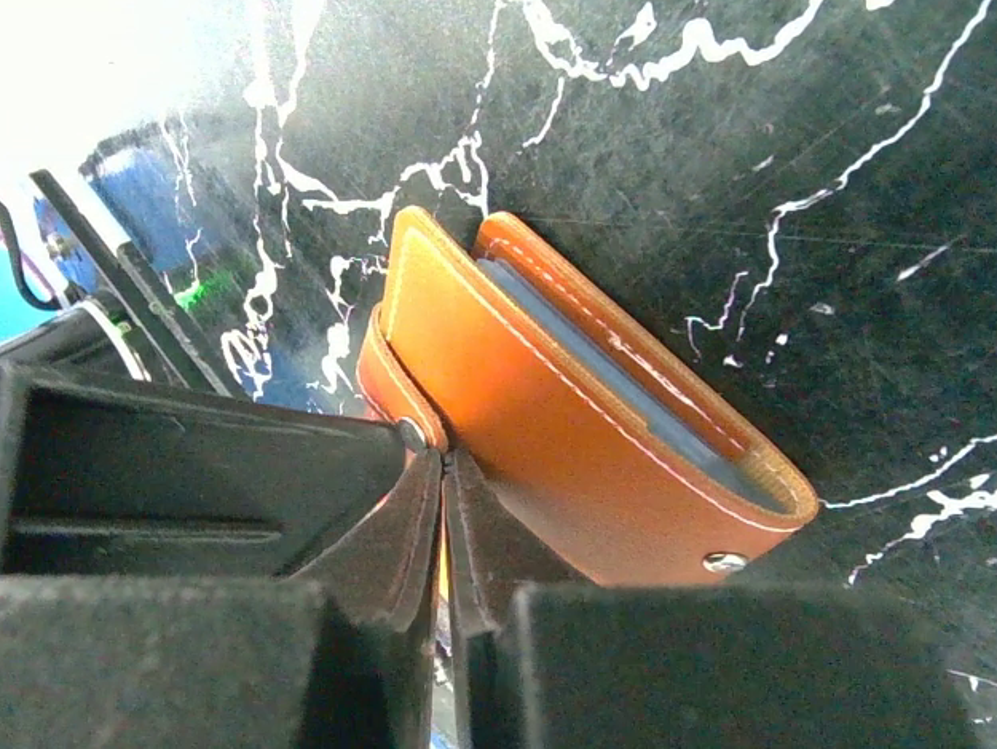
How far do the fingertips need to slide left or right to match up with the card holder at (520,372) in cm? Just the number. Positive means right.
1.3

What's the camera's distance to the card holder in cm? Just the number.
11.5

